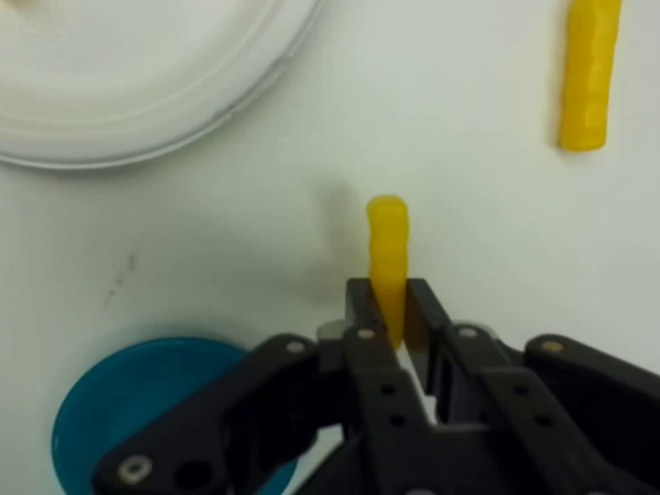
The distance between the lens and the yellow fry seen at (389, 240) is 6.4 in.
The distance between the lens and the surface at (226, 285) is 7.6 in.
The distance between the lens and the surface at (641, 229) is 8.3 in.
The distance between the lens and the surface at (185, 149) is 6.8 in.
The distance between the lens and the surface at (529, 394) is 3.9 in.
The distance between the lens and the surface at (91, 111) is 6.0 in.
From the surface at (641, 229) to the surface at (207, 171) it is 6.8 in.
